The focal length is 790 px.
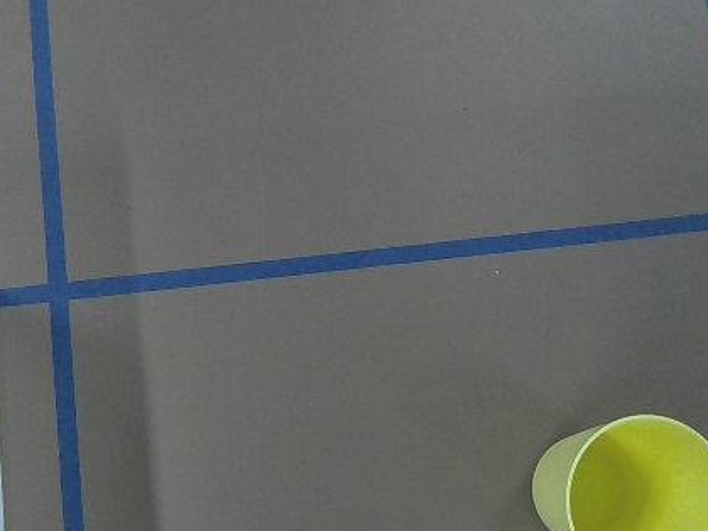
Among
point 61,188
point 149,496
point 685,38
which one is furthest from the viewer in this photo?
point 685,38

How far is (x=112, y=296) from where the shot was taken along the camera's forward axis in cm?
42.3

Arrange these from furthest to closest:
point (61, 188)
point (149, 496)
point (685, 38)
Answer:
point (685, 38) → point (61, 188) → point (149, 496)

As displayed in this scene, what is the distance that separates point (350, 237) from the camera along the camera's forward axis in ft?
1.447

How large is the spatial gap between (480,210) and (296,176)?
0.349 ft

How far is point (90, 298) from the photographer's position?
42.2 centimetres

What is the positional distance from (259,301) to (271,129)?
99mm

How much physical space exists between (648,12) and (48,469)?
432 mm

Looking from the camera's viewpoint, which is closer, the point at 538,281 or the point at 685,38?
the point at 538,281

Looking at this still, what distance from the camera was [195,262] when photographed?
0.430 meters

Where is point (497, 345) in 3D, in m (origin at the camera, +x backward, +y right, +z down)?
(-0.436, 0.080, 0.045)

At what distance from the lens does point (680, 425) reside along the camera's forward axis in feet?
1.179

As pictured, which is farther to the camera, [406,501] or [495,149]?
[495,149]

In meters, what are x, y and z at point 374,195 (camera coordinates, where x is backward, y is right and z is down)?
(-0.447, 0.011, -0.040)

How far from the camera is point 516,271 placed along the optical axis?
446 millimetres

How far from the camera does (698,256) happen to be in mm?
457

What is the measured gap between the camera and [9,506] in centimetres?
39.6

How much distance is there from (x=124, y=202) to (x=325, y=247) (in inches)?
4.48

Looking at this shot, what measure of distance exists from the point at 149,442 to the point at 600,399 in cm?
24.6

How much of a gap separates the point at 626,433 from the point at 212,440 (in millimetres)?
216

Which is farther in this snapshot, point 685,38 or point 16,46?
point 685,38

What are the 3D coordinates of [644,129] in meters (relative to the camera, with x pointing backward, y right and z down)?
(-0.470, 0.171, -0.080)

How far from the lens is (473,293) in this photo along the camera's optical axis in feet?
1.446
